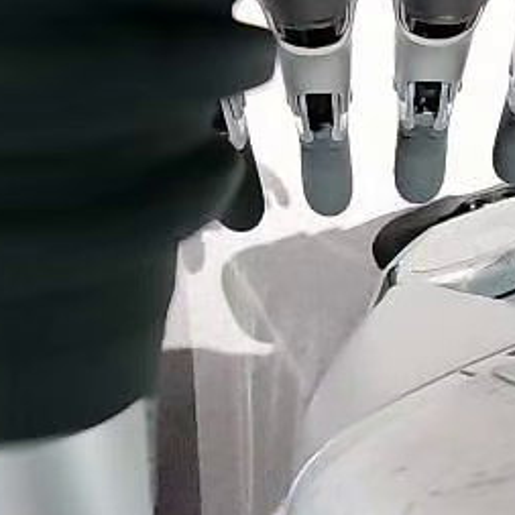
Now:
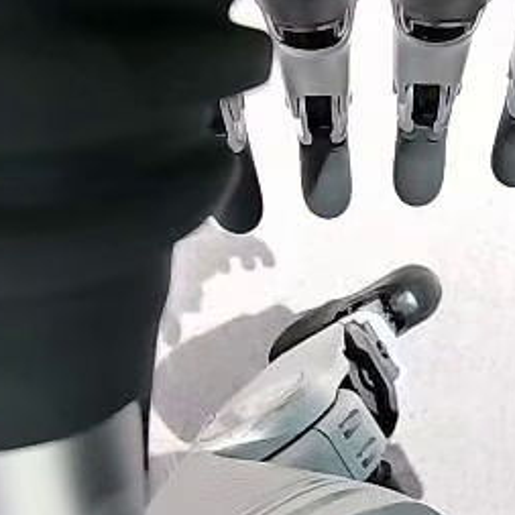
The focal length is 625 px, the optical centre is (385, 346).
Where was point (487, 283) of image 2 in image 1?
out of view
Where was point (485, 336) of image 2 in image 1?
out of view
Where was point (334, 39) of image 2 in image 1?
on the gripper
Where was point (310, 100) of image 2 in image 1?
on the gripper
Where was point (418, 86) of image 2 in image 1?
on the gripper
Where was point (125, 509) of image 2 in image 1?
on the gripper
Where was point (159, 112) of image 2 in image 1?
on the gripper
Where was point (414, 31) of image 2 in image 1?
on the gripper
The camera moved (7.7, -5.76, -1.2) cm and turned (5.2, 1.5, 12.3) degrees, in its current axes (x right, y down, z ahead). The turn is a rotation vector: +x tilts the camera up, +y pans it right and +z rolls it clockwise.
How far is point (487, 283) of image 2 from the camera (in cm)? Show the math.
In image 1: out of view, so can't triangulate
Depth ≈ 65.9 cm
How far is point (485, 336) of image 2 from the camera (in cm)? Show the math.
In image 1: out of view, so can't triangulate
Depth ≈ 67.5 cm
